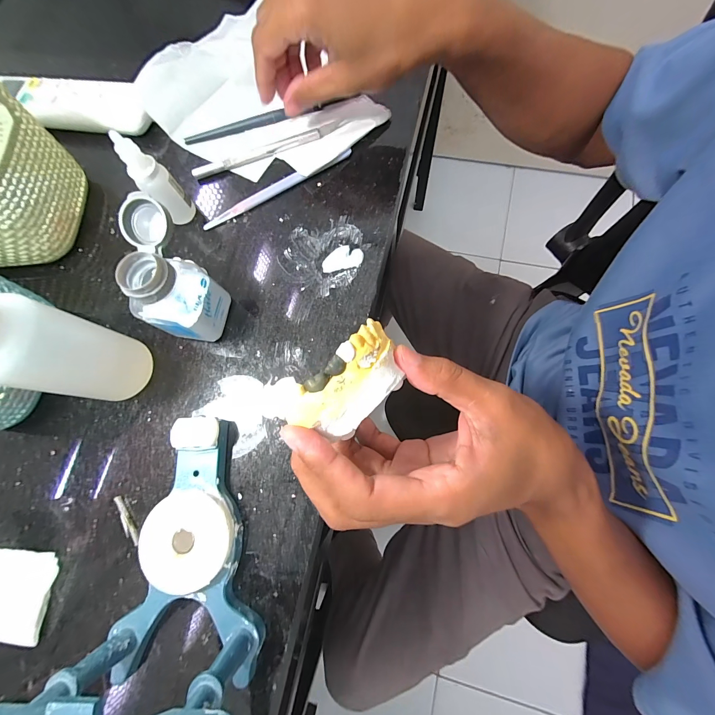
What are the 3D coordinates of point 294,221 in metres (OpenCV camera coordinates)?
(-0.052, -0.113, 0.257)

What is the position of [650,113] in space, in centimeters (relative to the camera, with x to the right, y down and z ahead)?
(22.7, -18.9, 24.0)

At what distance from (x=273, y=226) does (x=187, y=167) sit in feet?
0.339

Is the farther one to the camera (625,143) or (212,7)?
(212,7)

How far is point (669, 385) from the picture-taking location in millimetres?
219

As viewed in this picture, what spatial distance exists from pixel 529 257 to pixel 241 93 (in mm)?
986

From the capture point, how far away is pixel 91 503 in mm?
214

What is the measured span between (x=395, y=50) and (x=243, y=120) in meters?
0.150

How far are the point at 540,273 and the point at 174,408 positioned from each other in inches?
44.13

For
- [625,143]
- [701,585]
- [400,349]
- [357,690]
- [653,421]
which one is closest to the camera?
[400,349]

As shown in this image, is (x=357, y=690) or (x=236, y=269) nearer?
(x=236, y=269)

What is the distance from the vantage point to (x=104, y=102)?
27.3 centimetres

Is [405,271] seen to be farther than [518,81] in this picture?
Yes

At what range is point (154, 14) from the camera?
1.552 ft

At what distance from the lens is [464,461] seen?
14.1 centimetres

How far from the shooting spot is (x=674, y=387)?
0.214 metres

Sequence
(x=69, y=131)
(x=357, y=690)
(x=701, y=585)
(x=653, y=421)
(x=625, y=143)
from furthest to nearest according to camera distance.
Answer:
(x=357, y=690) > (x=69, y=131) > (x=625, y=143) > (x=653, y=421) > (x=701, y=585)

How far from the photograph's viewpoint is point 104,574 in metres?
0.203

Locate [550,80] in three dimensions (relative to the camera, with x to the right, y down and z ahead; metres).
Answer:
(0.155, -0.223, 0.249)

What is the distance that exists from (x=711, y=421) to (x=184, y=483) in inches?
12.94

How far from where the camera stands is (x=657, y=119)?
23.7cm

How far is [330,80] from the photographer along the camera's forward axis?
8.70 inches

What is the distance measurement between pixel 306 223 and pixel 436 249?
0.357 m
